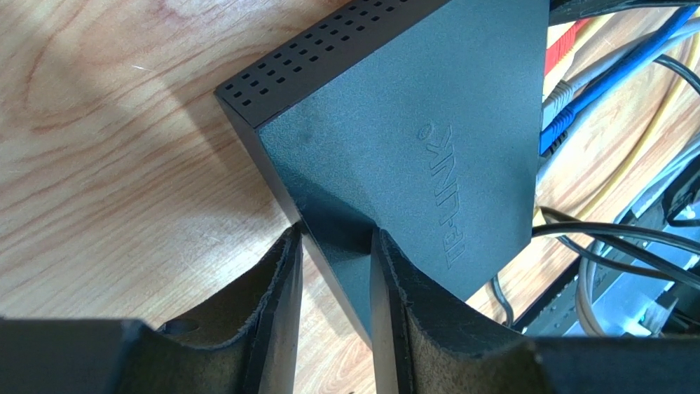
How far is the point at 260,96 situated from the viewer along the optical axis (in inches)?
4.29

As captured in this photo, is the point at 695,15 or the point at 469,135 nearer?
the point at 469,135

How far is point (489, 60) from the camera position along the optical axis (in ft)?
0.454

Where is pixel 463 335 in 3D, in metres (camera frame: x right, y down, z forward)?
(0.017, 0.021, 0.070)

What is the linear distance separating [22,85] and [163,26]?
31 mm

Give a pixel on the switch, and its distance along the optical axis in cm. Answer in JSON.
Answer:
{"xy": [409, 115], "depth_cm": 13.0}

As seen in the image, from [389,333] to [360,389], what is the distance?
20.9 cm

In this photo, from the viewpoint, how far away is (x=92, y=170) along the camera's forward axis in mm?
107

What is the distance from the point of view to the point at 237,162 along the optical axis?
0.434 feet

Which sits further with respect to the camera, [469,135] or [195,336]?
[469,135]

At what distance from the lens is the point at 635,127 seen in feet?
1.045

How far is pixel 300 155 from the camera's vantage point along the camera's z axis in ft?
0.378

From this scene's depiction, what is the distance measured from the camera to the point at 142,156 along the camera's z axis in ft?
0.372

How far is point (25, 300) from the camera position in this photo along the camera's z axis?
0.115 metres

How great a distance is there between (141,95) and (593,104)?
0.727ft

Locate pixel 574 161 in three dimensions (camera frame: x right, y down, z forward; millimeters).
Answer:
(139, -22, 285)

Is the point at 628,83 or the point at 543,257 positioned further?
the point at 543,257

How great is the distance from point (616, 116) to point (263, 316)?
28.7 cm
